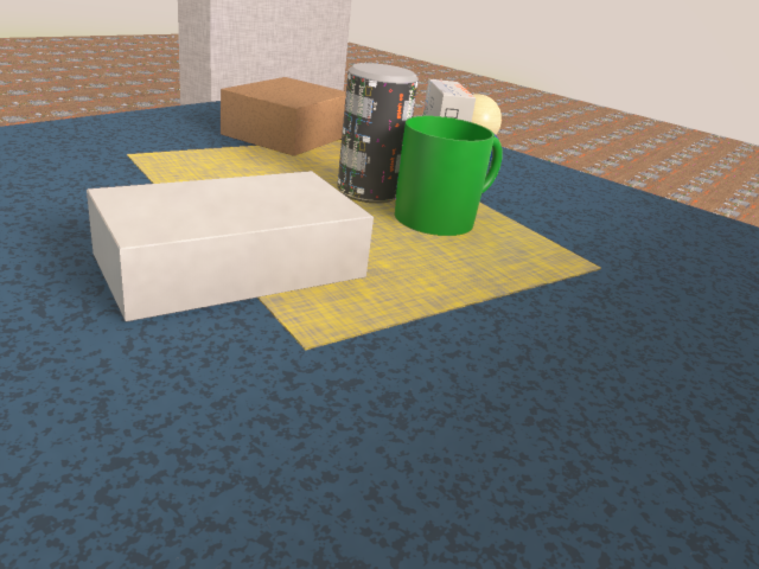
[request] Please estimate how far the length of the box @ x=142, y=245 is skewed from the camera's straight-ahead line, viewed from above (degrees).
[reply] 54
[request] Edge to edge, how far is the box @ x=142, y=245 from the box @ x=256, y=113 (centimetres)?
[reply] 19.4
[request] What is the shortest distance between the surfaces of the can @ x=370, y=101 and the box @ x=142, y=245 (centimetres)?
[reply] 8.1
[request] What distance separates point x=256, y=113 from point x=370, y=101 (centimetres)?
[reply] 20.2
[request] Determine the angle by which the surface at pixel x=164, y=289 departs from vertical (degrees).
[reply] 0
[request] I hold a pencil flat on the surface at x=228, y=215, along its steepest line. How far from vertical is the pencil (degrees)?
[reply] 90
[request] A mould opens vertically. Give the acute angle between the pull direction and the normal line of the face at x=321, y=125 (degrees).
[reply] 90
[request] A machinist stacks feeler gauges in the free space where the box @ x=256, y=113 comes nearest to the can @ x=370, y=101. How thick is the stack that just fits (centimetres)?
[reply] 9.2
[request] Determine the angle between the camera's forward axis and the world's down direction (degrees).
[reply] 62
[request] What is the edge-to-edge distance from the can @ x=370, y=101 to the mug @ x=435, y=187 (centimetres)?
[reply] 0.9
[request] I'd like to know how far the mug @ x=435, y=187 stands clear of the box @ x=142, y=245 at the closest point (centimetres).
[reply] 8.5
